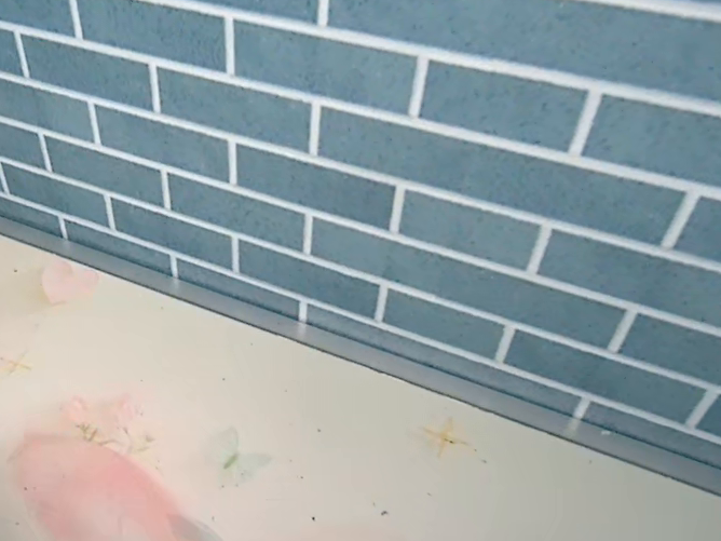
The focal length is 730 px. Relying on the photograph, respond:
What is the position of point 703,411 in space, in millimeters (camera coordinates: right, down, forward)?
(215, 92, 547)

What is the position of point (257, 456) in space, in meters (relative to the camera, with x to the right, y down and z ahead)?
(-0.073, 0.122, 0.502)

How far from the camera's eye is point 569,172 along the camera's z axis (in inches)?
18.83

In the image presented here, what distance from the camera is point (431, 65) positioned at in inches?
18.37

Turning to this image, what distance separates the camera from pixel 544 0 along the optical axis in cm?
42.9

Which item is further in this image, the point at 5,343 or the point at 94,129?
the point at 94,129

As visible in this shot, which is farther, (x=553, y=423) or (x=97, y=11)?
(x=553, y=423)

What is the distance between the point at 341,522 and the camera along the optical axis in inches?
18.69

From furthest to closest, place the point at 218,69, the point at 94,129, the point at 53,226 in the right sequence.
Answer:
the point at 53,226 > the point at 94,129 > the point at 218,69

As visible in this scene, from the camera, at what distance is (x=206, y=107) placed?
1.740 ft

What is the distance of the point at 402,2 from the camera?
1.478 feet

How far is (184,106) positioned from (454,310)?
0.240 m

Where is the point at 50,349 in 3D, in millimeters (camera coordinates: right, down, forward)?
(-249, 57, 545)

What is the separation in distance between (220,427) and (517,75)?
0.276 m

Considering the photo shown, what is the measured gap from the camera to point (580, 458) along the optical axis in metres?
0.538

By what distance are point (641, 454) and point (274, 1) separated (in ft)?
1.239

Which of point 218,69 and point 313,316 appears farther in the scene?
point 313,316

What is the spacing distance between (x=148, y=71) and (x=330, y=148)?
0.467 ft

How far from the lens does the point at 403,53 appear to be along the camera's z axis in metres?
0.467

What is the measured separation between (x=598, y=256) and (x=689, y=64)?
0.115 metres

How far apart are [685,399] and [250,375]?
29.0cm

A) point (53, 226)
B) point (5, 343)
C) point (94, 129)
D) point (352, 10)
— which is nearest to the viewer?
point (352, 10)

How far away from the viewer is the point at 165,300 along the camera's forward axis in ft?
1.969
